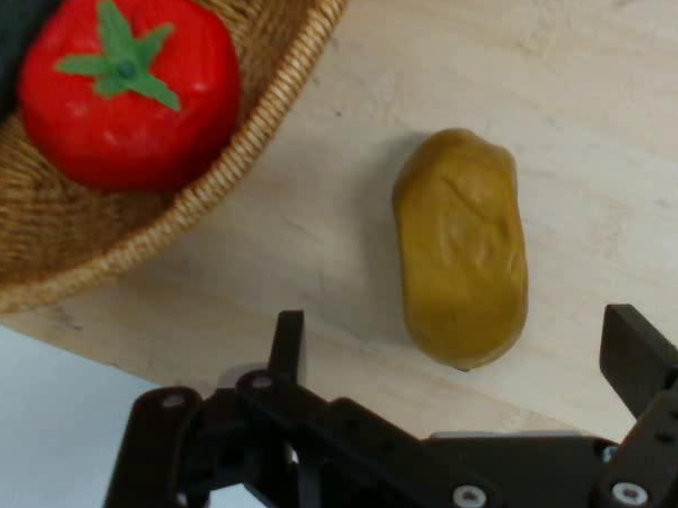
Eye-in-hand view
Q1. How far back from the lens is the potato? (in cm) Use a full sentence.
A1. From the viewpoint of this photo, the potato is 23.9 cm away.

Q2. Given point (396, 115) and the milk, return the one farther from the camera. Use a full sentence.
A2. I'd need a view that shows the milk, and this one doesn't.

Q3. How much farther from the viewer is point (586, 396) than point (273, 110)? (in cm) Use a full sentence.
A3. The depth of point (586, 396) minus the depth of point (273, 110) comes out to 6.0 cm.

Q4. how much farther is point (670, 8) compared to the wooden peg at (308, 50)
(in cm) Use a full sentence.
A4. I can't spot any wooden peg.

